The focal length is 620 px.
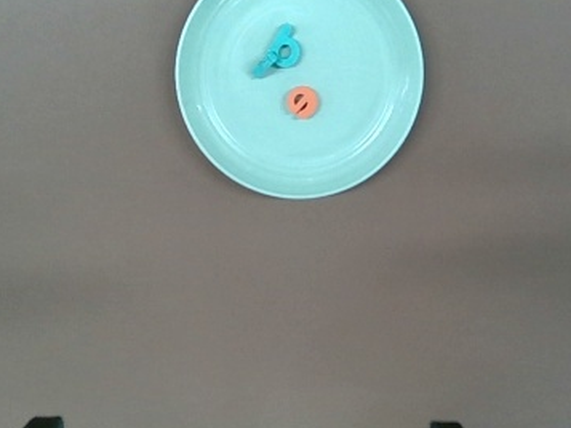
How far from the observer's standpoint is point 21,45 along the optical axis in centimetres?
51.8

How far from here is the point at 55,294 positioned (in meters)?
0.583

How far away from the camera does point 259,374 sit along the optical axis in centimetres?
59.8

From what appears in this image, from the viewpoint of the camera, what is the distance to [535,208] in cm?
54.1

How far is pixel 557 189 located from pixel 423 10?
19.4 cm

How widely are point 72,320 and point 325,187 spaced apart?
0.274 metres

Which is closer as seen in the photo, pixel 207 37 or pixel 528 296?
pixel 207 37

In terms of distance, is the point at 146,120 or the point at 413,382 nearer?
the point at 146,120

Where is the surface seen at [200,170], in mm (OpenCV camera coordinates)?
(-74, -39, 544)

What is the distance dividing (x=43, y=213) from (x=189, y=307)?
0.516ft

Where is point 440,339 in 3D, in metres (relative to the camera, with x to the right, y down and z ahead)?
(0.146, 0.118, 0.580)

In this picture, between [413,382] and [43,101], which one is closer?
[43,101]

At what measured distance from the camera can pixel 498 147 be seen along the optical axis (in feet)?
1.729

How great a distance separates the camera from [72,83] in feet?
1.726

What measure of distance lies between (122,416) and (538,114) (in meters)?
0.483

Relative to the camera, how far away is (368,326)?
57.9cm

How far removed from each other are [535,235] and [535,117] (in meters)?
0.106

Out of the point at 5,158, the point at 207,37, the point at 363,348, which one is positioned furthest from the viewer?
the point at 363,348

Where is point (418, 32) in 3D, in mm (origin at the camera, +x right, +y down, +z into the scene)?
(109, -148, 503)

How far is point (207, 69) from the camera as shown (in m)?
0.511

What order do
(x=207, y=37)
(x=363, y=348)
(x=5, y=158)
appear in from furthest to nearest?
1. (x=363, y=348)
2. (x=5, y=158)
3. (x=207, y=37)

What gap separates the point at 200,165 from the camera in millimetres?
542

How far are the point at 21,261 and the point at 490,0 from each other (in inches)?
18.50
